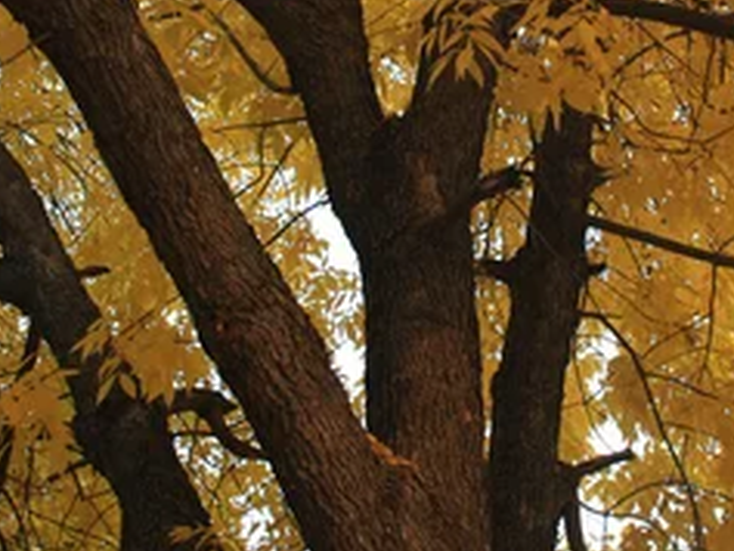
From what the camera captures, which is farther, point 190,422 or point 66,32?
point 190,422

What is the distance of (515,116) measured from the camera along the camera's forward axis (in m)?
4.06

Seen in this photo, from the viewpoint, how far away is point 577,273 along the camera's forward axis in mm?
3192

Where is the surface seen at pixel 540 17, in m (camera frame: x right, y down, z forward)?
(0.33, -0.49, 2.75)

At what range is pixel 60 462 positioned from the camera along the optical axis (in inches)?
163

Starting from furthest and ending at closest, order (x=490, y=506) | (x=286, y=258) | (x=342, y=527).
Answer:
(x=286, y=258)
(x=490, y=506)
(x=342, y=527)

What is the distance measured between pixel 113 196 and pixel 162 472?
2.01m

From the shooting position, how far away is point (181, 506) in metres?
3.18

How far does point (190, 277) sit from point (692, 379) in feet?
6.25

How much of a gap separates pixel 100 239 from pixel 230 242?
2141mm

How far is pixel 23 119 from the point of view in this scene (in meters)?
5.06

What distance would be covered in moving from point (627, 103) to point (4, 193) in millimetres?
1512

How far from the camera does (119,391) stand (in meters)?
3.32

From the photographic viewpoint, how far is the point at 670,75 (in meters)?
3.50

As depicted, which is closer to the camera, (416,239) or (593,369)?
(416,239)

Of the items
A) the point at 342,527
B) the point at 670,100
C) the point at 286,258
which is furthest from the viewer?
the point at 286,258

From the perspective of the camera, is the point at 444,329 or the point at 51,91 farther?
the point at 51,91

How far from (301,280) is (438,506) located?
2.49m

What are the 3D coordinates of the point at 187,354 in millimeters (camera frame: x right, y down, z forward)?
(-368, 160, 3134)

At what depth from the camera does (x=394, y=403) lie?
288cm

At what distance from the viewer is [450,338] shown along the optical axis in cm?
295

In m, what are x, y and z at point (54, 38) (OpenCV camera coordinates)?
(-0.57, -0.44, 2.76)

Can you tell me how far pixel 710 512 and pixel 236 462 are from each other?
192 centimetres
